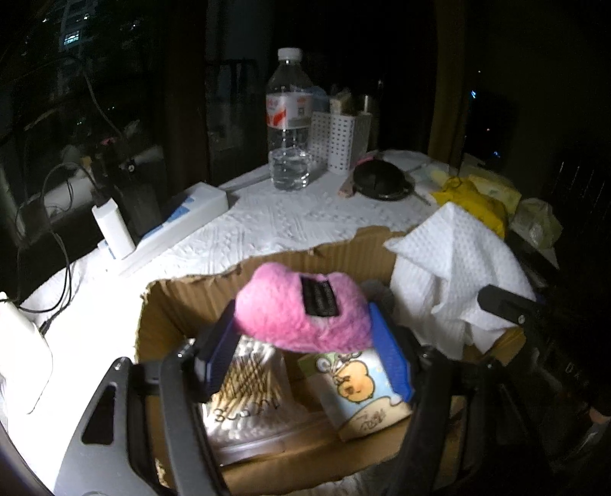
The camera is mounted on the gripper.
Prompt: Distance of the spot at (327, 397) from the lens? Roughly is fine.
Response: Roughly 11 centimetres.

Prompt: The spot at (252, 62) and the spot at (372, 382): distance? Roughly is fine.
Response: Roughly 49 centimetres.

Prompt: how far is the spot at (327, 397) from the spot at (107, 300) in real life
Roughly is fine.
Response: Roughly 24 centimetres.

